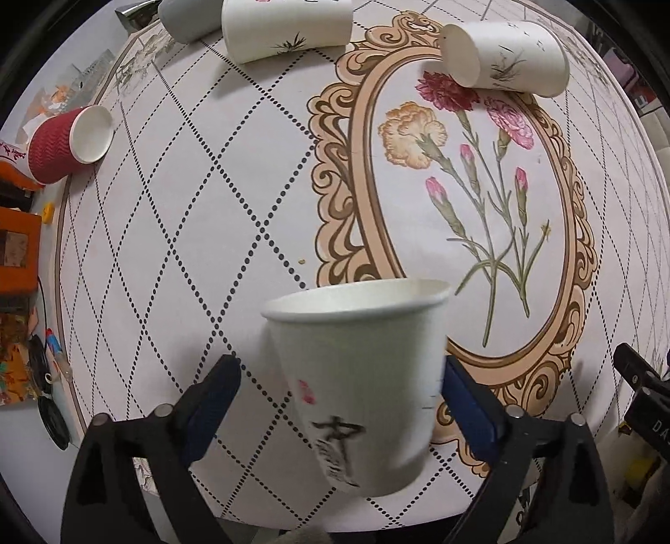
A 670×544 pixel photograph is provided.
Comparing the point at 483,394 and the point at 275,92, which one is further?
the point at 275,92

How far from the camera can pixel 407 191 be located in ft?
0.452

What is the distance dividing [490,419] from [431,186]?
125 mm

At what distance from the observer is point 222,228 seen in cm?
14.5

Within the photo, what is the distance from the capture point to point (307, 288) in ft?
0.460

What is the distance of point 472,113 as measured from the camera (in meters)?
0.136

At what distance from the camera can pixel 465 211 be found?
13.5 centimetres

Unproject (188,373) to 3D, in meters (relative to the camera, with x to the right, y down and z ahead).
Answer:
(-0.099, 0.060, 0.144)

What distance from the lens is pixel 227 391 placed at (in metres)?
0.097

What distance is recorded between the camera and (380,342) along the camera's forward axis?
7.0 centimetres

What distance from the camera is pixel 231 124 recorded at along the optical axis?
0.482 feet

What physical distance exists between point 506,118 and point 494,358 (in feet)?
0.577

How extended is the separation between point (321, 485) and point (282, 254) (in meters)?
0.156

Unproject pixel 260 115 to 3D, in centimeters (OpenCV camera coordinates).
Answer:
(-5.3, -11.7, 14.6)

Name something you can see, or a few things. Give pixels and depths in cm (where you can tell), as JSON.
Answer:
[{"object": "red cup", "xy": [67, 144]}, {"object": "flower medallion", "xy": [473, 167], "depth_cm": 13.5}, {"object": "white paper cup", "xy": [359, 376]}, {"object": "grey cup", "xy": [184, 16]}]

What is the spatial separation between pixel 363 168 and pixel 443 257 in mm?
69

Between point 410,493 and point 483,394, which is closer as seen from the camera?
point 483,394
